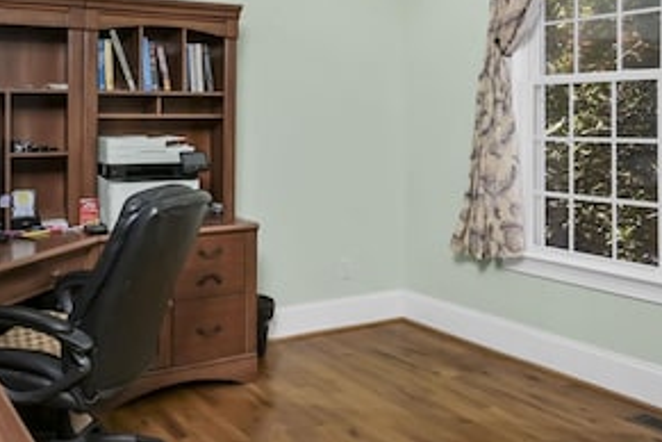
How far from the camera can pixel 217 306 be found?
11.8ft

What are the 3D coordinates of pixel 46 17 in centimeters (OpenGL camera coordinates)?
(-128, 92, -325)

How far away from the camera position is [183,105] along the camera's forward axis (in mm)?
3897

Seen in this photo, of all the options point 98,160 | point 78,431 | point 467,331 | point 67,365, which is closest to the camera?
point 67,365

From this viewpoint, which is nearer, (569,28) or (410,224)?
(569,28)

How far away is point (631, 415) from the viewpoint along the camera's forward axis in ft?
10.9

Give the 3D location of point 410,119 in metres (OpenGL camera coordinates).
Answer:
(0.50, 0.64, -4.62)

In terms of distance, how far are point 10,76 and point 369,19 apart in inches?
82.1

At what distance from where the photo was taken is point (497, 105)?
389 centimetres

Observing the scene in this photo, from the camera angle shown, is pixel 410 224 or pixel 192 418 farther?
pixel 410 224

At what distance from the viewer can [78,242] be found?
122 inches

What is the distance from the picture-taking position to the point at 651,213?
3.42 metres

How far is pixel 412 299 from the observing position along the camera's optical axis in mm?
4676

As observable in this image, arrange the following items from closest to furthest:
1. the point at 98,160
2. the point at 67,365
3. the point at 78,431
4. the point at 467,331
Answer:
the point at 67,365
the point at 78,431
the point at 98,160
the point at 467,331

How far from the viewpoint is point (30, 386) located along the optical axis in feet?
7.65

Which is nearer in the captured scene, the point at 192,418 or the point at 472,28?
the point at 192,418

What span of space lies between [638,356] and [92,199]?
2597 mm

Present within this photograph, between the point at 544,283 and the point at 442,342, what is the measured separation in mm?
738

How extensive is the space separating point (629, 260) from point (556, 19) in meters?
1.25

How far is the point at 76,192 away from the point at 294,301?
145cm

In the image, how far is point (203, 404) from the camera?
11.1 feet

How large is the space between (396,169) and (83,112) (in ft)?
6.61

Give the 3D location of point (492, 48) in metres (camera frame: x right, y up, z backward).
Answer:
(0.86, 0.92, -3.90)
